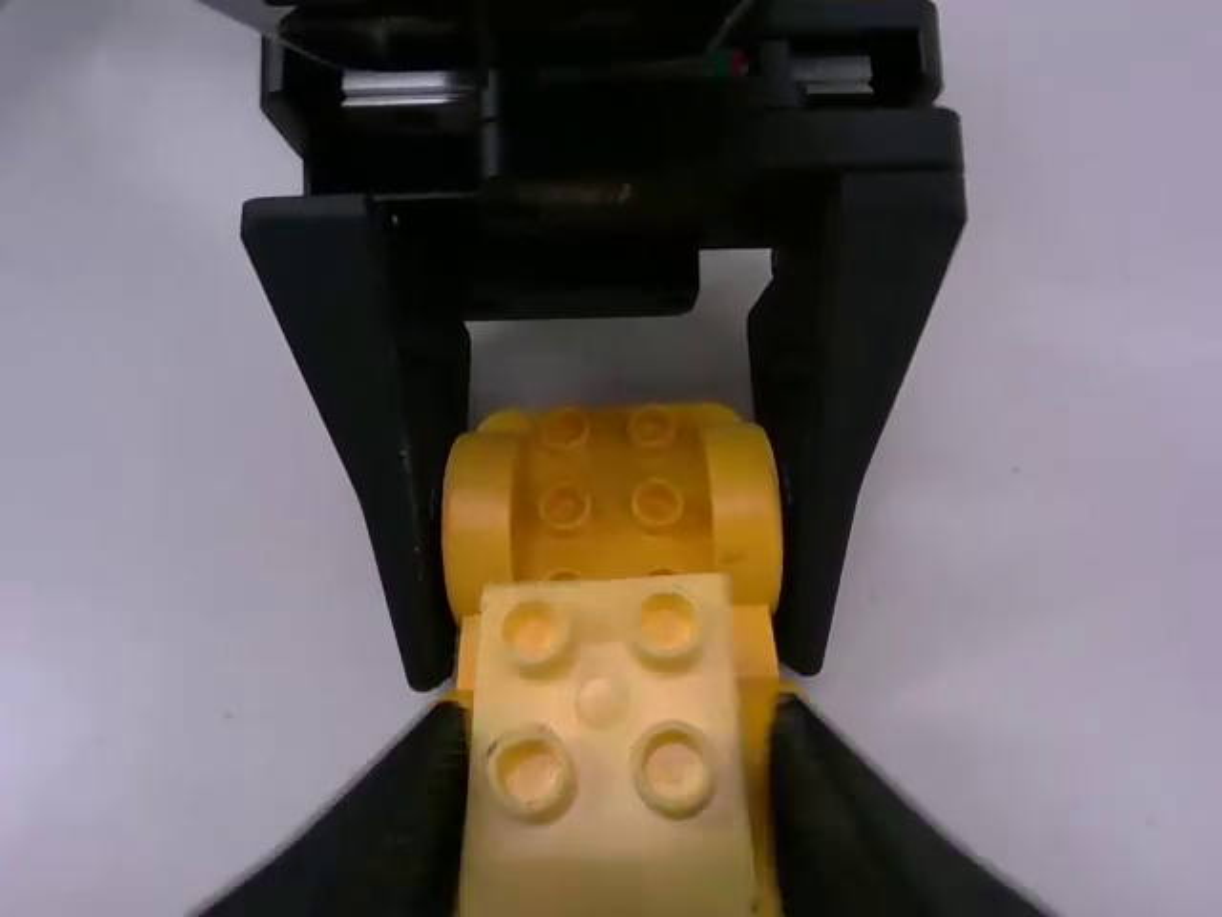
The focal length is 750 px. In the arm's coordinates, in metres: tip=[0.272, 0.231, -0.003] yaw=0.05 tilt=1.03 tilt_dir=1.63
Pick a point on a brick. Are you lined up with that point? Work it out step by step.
Brick: pixel (602, 765)
Going straight down, the gripper lands at: (618, 742)
Offset right in the picture ~ -0.002 m
Offset up in the picture ~ -0.004 m
Picture right, in the arm's axes = (cos(yaw), sin(yaw)) = (cos(0.05), sin(0.05)) = (0.999, 0.050)
Picture up, in the arm's axes = (-sin(yaw), cos(yaw)) = (-0.050, 0.999)
Move = offset right * picture right + offset up * picture up = -0.002 * (0.999, 0.050) + (-0.004) * (-0.050, 0.999) = (-0.002, -0.004) m
Goal = tip + move = (0.272, 0.231) + (-0.002, -0.004) = (0.270, 0.227) m
Length of the move = sqrt((-0.002)**2 + (-0.004)**2) = 0.004 m
Lined up (within 0.02 m)? 0.004 < 0.02, so yes
